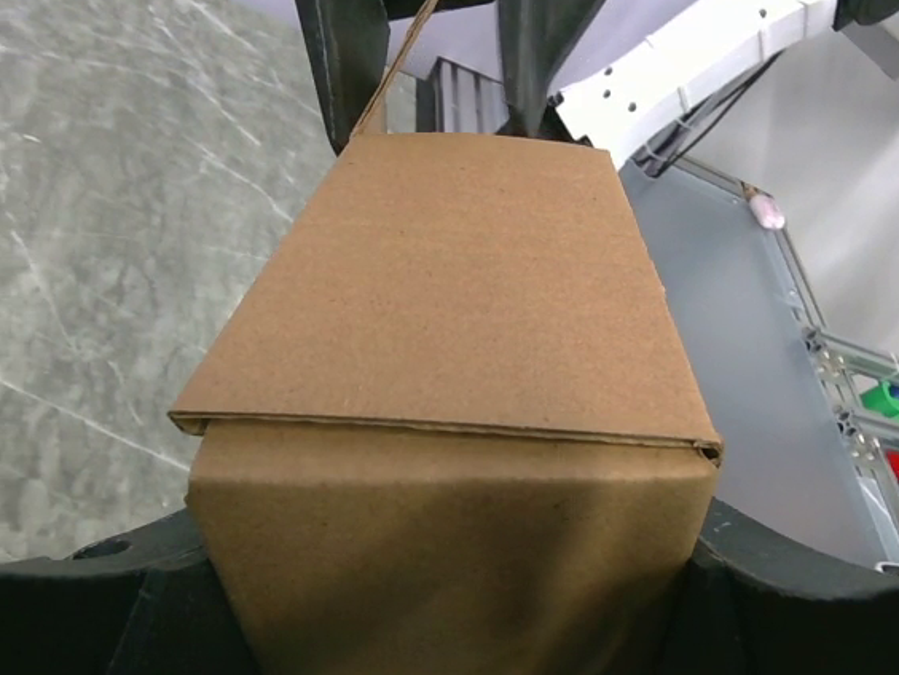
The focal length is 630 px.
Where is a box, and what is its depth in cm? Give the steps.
Position in the image: (453, 474)
Edges: (203, 439), (718, 439)
Size in the image = 718 - 203 = 515 px
Real size ≈ 5.5 cm
Distance from the camera = focal length · real size / size in the image = 630 · 5.5 / 515 = 6.7 cm
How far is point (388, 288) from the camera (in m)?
0.087
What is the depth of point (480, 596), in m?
0.074
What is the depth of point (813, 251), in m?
1.204
